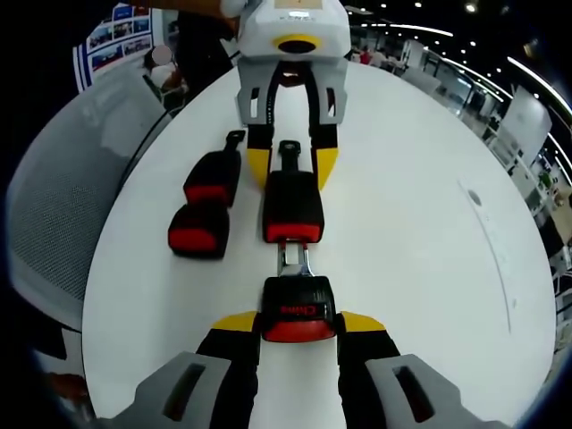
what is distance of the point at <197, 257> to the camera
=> Around 15.7 centimetres.
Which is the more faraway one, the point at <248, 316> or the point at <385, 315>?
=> The point at <385, 315>.
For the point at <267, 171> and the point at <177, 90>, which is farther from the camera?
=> The point at <177, 90>.
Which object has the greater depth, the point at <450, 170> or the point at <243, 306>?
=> The point at <450, 170>.
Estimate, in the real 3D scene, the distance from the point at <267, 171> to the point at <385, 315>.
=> Around 17.3 centimetres.
